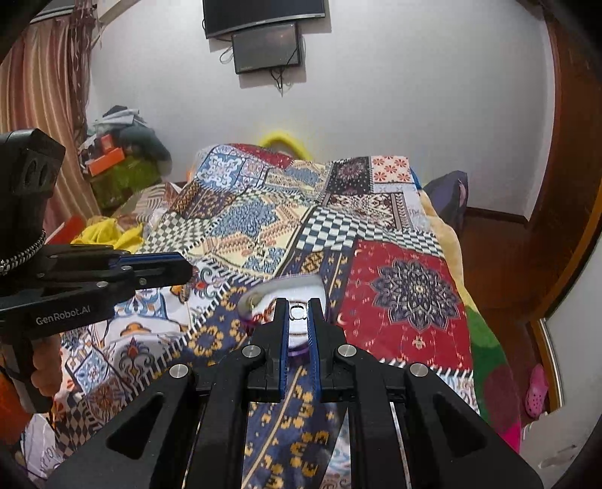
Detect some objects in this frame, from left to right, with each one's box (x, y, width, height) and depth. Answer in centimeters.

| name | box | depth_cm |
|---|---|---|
| patchwork bedspread | [54, 144, 464, 345] | 42.6 |
| yellow cloth | [71, 218, 73, 35] | 58.3 |
| yellow curved tube | [258, 131, 55, 30] | 135.3 |
| yellow cloth | [419, 190, 59, 122] | 42.6 |
| dark backpack | [424, 171, 44, 63] | 110.3 |

